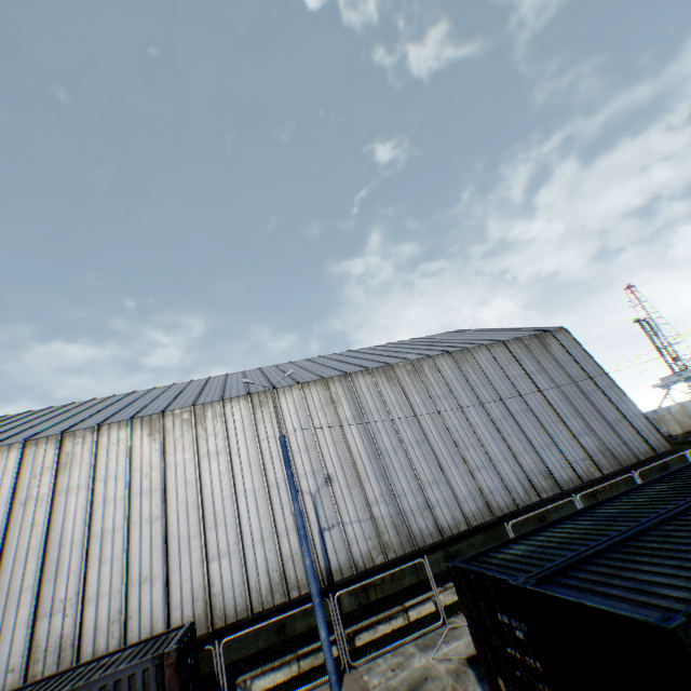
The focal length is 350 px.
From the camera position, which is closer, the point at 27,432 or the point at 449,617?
the point at 449,617

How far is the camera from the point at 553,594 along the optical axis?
17.0ft

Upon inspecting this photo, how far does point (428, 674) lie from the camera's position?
974cm

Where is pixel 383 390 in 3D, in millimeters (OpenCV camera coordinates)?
(2262, 2644, 20391)

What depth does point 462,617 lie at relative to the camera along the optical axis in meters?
12.5

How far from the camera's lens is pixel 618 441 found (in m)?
20.3

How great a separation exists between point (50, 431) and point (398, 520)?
17868 millimetres

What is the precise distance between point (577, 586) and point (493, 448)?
1437cm

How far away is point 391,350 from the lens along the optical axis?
29031 millimetres

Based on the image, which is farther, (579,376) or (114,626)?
(579,376)

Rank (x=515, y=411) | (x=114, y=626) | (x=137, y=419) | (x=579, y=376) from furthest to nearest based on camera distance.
1. (x=579, y=376)
2. (x=515, y=411)
3. (x=137, y=419)
4. (x=114, y=626)

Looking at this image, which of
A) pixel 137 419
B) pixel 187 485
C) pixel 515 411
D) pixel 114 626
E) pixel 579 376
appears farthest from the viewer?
pixel 579 376

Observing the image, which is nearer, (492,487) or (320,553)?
(320,553)

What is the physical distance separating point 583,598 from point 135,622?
15.1 metres

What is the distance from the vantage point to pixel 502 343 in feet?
78.8

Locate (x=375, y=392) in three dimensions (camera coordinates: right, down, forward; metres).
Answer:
(1.74, 2.75, 20.22)

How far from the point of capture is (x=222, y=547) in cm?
1449

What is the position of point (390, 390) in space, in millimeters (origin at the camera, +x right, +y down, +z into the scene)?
(2650, 2650, 20438)

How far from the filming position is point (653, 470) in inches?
771

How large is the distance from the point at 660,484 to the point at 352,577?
36.8 feet

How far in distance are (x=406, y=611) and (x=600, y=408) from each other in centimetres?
1708

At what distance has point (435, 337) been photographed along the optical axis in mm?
34031

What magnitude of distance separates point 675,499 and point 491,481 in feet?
33.7
